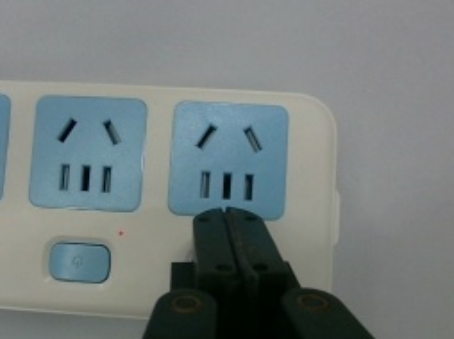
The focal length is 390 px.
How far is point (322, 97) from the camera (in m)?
0.146
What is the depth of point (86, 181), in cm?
11.6
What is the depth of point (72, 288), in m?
0.114
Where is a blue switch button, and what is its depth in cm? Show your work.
Pixel: (81, 261)
Opposite edges: (49, 263), (109, 263)
Size in pixels = 109 − 49 = 60 px
Physical size ≈ 1.8 cm
Depth = focal length × physical size / size in pixels = 390 × 1.8 / 60 = 11.7 cm
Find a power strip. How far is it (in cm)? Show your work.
Pixel: (9, 191)
Opposite edges: (70, 310), (79, 84)
Size in pixels = √((79 − 70)² + (310 − 84)²) = 226 px
Physical size ≈ 6.9 cm
Depth = focal length × physical size / size in pixels = 390 × 6.9 / 226 = 11.9 cm
